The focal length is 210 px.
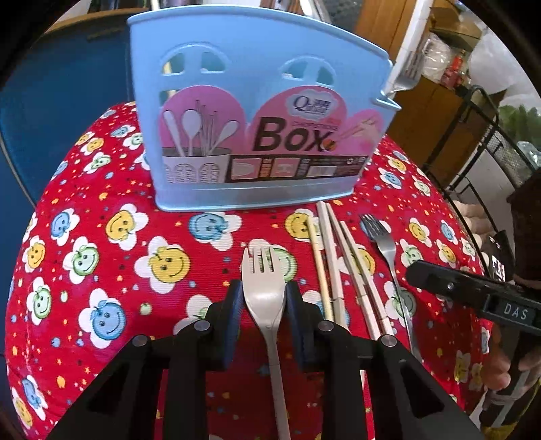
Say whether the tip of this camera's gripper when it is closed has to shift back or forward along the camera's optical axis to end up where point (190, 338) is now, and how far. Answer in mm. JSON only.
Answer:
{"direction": "back", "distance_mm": 60}

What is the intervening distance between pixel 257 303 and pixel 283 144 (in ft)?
0.323

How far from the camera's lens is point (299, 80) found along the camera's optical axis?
0.291ft

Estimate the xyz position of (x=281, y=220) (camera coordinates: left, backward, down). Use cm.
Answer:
(-1.2, -16.5, -0.9)

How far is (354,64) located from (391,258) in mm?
153

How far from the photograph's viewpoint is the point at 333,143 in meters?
0.135

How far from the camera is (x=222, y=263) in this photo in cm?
13.6

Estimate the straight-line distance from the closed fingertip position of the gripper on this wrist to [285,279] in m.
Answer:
0.014

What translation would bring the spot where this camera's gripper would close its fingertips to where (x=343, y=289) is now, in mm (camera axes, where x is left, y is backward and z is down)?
(-55, -7, 6)

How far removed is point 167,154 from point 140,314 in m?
0.101

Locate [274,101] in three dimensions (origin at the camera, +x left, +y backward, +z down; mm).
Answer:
(-5, -96, -70)

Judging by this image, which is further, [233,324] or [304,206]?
[304,206]

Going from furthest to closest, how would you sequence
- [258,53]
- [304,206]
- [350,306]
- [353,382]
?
[304,206] > [350,306] > [258,53] > [353,382]

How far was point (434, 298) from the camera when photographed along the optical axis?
14.5 cm

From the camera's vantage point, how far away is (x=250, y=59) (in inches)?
2.95

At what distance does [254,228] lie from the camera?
157 mm

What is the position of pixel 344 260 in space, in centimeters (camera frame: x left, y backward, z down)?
(-6.1, -15.4, 2.2)

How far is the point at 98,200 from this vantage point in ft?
0.471

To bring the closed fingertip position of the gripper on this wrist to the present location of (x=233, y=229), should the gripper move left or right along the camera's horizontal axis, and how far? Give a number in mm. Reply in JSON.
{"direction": "left", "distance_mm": 24}

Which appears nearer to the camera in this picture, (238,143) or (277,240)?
(238,143)

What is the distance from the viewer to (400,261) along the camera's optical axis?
16.4 cm

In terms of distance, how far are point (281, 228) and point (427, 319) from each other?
156 mm

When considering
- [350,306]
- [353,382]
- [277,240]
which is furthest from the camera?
[277,240]

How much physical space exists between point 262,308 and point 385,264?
0.377 feet

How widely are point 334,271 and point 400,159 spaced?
28.3 cm

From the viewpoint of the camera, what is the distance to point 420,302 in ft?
0.460

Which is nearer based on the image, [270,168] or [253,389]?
[253,389]
